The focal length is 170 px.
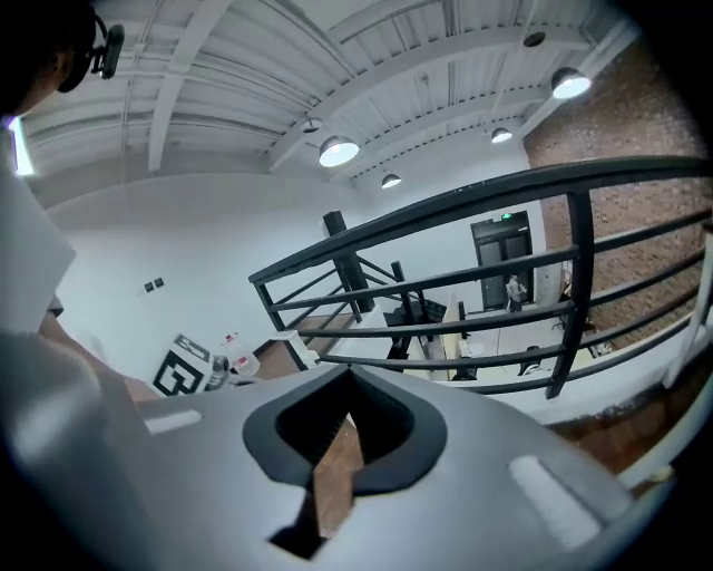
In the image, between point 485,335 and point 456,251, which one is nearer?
point 485,335

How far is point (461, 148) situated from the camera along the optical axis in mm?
3609

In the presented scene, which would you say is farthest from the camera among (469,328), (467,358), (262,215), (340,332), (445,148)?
(445,148)

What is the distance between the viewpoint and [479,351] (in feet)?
11.775

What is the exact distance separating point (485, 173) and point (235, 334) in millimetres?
6727

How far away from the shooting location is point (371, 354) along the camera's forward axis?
1.731 metres

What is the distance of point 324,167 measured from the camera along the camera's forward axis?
398.9cm

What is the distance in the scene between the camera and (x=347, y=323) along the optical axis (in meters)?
1.763

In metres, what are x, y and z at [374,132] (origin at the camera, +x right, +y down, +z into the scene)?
(0.496, -3.248, 2.940)

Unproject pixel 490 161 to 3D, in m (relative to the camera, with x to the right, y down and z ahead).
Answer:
(4.000, -3.462, 3.396)

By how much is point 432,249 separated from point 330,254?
546.0 cm

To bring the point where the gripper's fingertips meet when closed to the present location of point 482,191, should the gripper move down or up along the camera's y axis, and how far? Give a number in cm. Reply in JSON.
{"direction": "up", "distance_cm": 27.8}

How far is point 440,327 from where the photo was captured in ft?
1.750

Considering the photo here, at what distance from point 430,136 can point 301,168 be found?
3703mm

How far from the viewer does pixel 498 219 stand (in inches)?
159.82

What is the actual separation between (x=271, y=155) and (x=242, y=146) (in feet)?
1.817

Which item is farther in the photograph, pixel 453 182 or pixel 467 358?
pixel 453 182

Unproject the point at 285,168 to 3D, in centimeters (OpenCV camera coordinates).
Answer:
(-135.5, -228.9, 293.0)

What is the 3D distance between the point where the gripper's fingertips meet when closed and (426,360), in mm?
691

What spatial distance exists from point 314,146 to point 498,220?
5.520 m

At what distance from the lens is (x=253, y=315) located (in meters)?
2.167

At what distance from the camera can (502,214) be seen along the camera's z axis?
155.47 inches

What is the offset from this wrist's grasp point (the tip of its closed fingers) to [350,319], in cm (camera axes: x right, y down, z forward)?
(-1.3, 37.5, 172.9)

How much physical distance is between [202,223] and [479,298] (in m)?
7.456

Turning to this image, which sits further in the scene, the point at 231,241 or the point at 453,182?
the point at 453,182

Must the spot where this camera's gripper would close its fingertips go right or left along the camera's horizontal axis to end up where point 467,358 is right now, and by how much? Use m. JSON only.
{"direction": "right", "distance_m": 0.459}

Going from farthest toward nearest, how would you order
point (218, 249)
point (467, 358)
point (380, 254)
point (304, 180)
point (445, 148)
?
1. point (380, 254)
2. point (445, 148)
3. point (304, 180)
4. point (218, 249)
5. point (467, 358)
